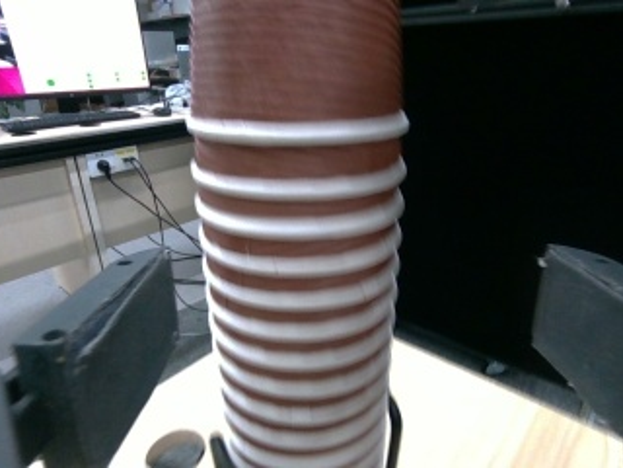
Can you tell me which is farther away, pixel <281, 256> or pixel <78, 443>?
=> Farther: pixel <281, 256>
Pick the farther one: pixel <283, 32> or pixel <164, 155>.
=> Pixel <164, 155>.
please estimate depth for pixel <240, 285>
Measure in centimeters.
=> It's about 16.1 centimeters away.
